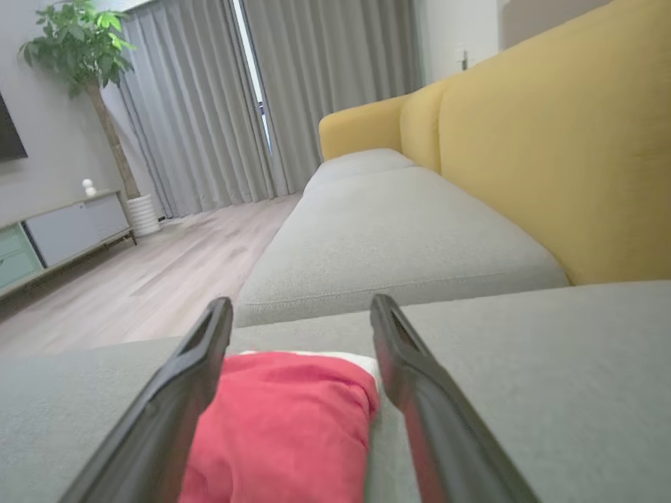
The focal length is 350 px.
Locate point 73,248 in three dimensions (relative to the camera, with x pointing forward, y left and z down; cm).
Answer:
(215.1, 178.1, -2.9)

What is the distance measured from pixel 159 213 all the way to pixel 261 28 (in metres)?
2.17

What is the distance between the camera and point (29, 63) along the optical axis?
7.941 feet

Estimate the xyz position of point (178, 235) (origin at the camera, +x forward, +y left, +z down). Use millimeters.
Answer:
(2883, 1363, -147)

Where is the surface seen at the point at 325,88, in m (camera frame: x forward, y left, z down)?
(3.374, 0.105, -1.534)

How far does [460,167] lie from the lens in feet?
3.93

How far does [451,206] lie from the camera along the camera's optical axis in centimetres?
82.2

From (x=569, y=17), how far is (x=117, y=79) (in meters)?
3.08

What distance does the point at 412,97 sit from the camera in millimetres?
2160

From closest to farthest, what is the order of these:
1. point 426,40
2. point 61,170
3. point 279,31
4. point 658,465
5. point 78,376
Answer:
point 658,465
point 78,376
point 61,170
point 426,40
point 279,31

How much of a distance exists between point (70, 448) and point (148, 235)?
3308mm

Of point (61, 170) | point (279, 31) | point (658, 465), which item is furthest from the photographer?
point (279, 31)

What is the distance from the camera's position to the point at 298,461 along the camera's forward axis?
16.4cm

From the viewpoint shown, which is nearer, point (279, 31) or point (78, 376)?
point (78, 376)

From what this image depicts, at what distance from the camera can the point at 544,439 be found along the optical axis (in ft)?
0.70

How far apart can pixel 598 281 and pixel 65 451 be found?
0.68 meters

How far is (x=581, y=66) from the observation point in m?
0.53

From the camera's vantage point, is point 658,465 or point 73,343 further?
point 73,343

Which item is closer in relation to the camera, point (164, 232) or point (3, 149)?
point (3, 149)

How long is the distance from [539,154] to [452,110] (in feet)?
2.22

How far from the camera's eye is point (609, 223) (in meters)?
0.50

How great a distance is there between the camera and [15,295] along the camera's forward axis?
6.863 ft

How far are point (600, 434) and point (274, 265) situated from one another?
1.806 feet
